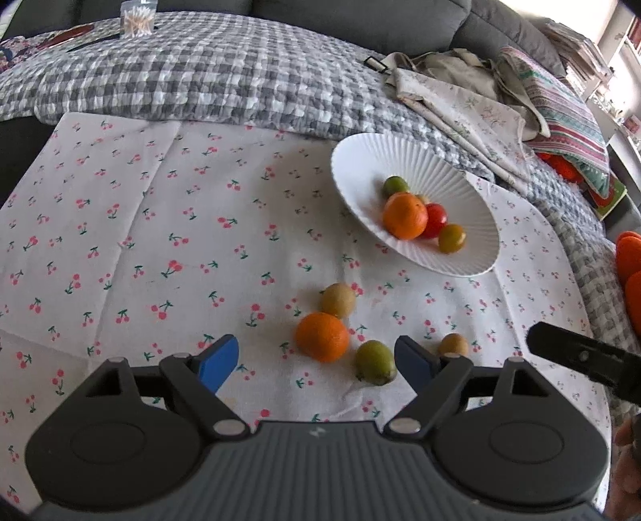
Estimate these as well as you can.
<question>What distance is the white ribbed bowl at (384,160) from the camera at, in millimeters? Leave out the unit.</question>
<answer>349</answer>
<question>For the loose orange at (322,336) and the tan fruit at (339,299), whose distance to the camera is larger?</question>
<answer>tan fruit</answer>
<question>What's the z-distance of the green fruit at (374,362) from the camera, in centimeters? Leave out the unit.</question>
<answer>20.4</answer>
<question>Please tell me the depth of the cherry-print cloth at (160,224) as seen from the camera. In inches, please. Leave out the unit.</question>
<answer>9.4</answer>
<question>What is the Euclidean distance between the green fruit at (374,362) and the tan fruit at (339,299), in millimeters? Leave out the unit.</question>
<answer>54</answer>
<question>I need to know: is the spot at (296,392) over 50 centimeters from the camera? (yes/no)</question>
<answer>no</answer>
